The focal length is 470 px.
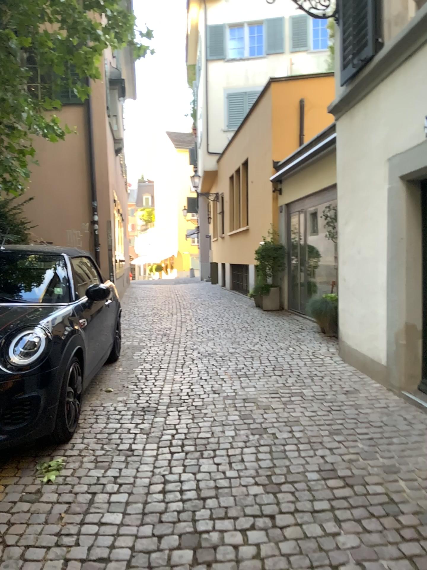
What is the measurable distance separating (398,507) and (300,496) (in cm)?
49

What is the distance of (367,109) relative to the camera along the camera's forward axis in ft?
15.2

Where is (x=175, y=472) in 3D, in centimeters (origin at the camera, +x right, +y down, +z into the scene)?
(-23, 119, 290)

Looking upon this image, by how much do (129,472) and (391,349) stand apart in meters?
2.50

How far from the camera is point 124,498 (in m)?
2.59

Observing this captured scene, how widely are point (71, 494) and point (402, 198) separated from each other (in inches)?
132

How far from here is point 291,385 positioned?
4602 mm

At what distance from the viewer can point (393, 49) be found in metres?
3.84

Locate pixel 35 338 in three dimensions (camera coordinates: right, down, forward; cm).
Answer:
(-114, 38, 304)

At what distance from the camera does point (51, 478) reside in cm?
280

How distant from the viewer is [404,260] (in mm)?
4023

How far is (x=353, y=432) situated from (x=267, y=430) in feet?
2.04

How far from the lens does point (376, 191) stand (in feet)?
14.5

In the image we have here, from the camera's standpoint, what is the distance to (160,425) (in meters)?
3.68

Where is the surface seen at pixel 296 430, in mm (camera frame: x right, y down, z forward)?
(614, 1112, 3477)

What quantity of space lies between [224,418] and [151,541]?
1618mm

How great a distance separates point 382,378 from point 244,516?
2.49m

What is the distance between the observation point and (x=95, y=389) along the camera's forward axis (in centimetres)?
455
